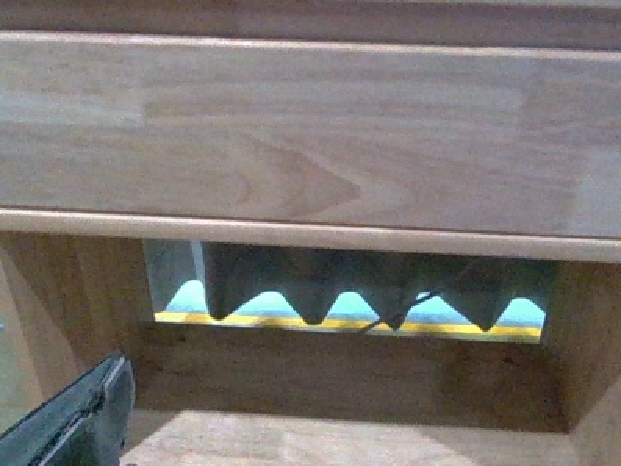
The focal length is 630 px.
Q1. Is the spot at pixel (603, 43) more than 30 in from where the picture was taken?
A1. nope

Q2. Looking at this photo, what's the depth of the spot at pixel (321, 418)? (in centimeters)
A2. 78 cm

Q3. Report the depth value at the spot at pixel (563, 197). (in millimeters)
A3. 434 mm

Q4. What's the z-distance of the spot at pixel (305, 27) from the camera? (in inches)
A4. 15 in

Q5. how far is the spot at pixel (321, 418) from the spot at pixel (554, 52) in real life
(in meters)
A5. 0.54 m

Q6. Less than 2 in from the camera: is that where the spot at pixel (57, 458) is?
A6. nope

